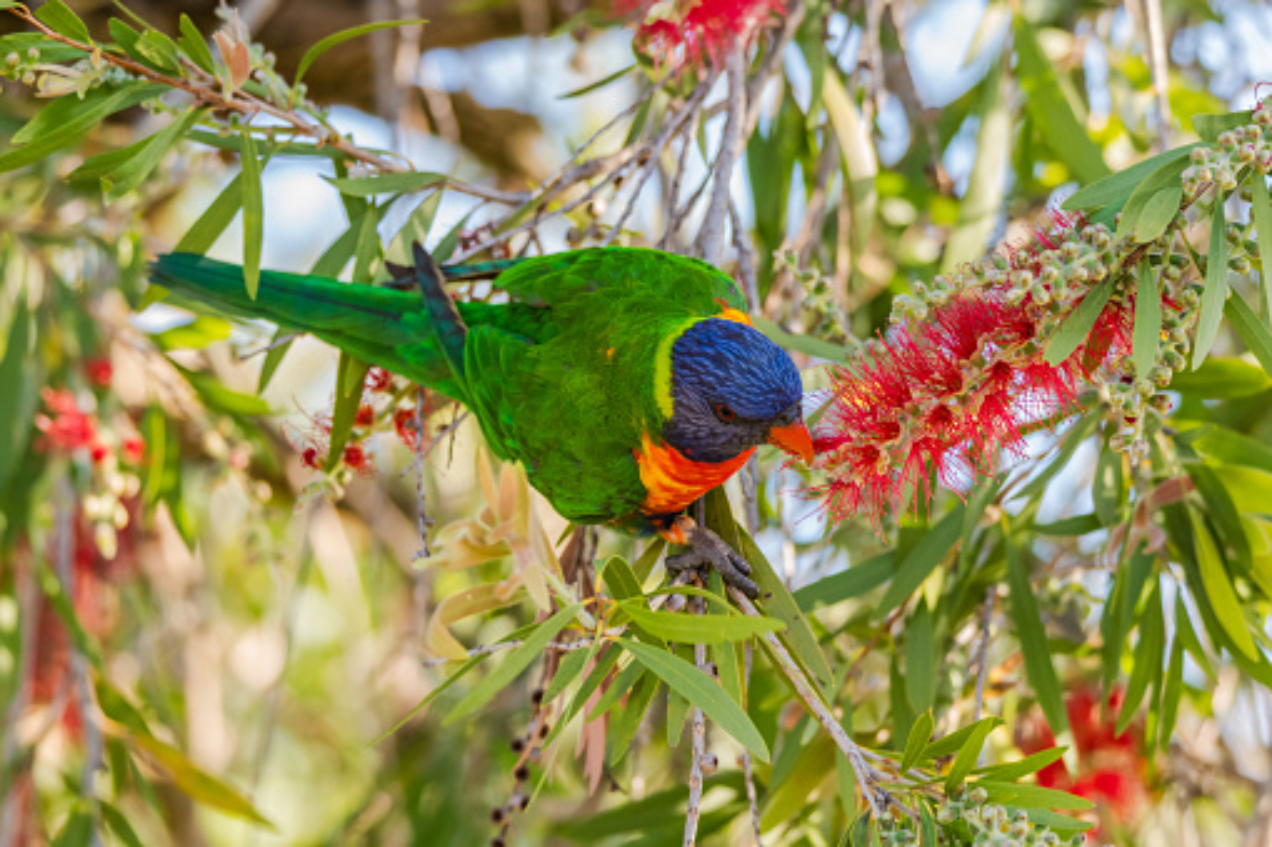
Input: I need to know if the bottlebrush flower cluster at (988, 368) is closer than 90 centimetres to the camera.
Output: yes
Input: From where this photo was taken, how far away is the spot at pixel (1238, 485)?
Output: The spot at pixel (1238, 485) sits about 74.8 centimetres away.
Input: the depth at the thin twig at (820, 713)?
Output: Maybe 62.0 centimetres.
